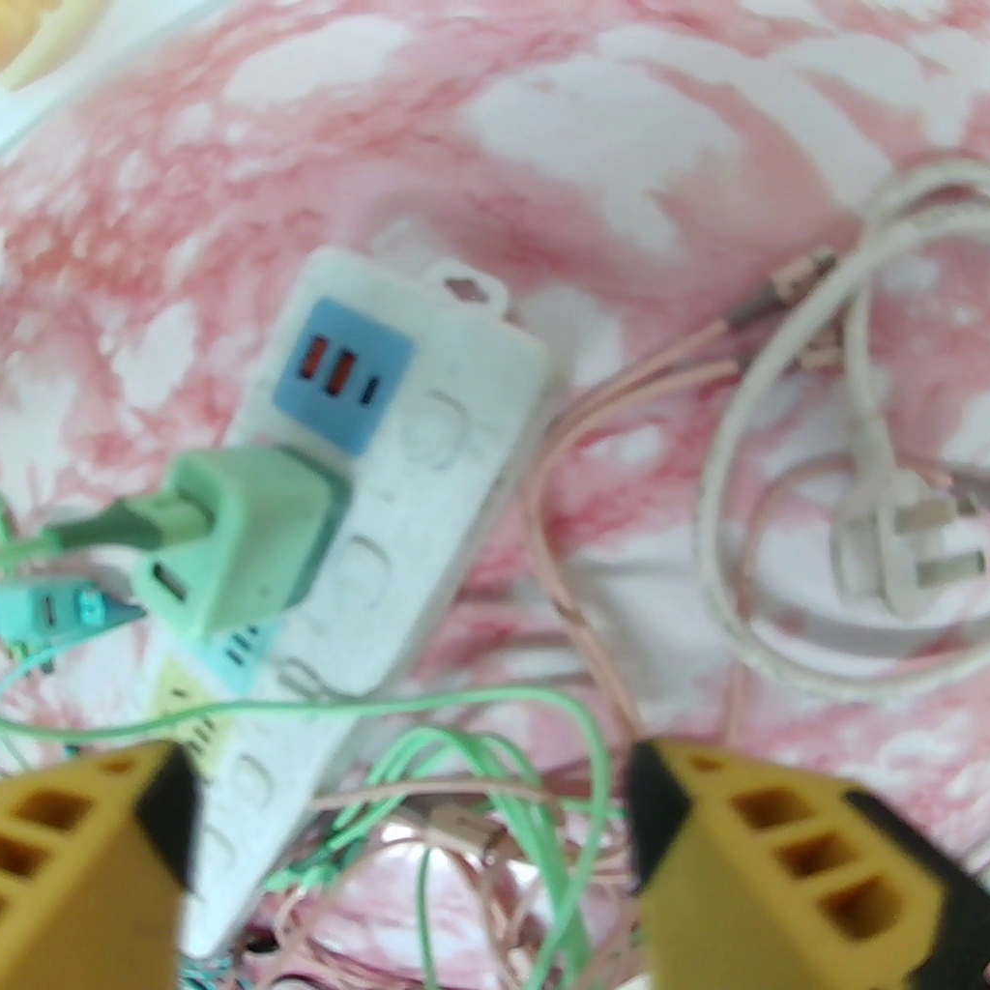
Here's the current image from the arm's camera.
Q: From the jaws, how far left or right is the power strip near 410,390 in millimeters? No need to be exact.
A: left: 3
Q: How far is the power strip near 410,390 beyond where the jaws currently end, along the gripper axis in millimeters? No need to be exact.
A: 94
Q: vertical gripper-frame offset to the power strip near 410,390 in millimeters? No need to be exact.
A: up: 29
